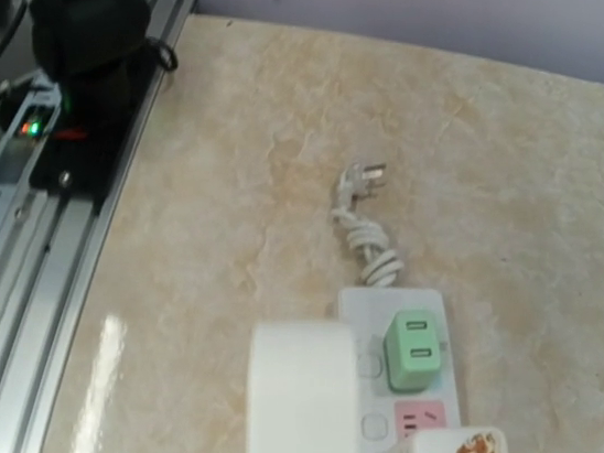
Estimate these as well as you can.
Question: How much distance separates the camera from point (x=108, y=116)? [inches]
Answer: Point (x=108, y=116) sits about 19in away.

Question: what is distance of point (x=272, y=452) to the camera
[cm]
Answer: Looks like 8cm.

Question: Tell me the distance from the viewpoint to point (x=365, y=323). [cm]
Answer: Estimated at 38cm.

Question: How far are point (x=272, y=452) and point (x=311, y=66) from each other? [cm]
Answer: It comes to 54cm.

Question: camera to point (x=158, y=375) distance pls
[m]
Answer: Roughly 0.38m from the viewpoint.

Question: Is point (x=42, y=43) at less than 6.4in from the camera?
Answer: nope

